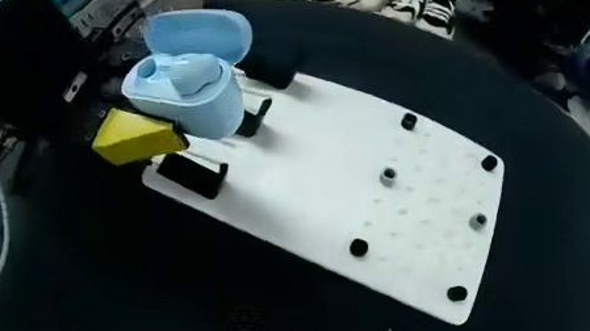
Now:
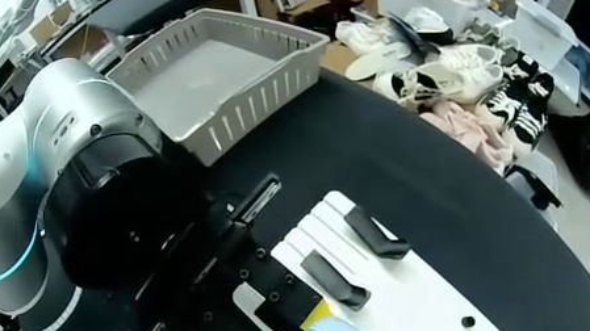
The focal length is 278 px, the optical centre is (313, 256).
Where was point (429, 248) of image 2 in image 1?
[338, 74]
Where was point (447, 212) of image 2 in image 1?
[349, 48]
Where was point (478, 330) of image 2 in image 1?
[426, 131]
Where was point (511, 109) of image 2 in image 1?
[416, 3]
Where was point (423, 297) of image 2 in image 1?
[345, 110]
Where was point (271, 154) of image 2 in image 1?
hidden
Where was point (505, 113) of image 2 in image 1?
[410, 8]
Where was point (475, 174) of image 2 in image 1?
[371, 21]
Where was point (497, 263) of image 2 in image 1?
[422, 77]
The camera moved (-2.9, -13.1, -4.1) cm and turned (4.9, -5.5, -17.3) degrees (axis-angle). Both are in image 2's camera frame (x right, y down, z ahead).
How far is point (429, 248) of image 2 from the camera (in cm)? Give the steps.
Same point in image 1: (338, 74)
Lens distortion: too large to triangulate
Estimated depth ≈ 28.0 cm
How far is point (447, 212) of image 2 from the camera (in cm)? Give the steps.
Same point in image 1: (349, 48)
Lens distortion: too large to triangulate
Estimated depth ≈ 29.1 cm
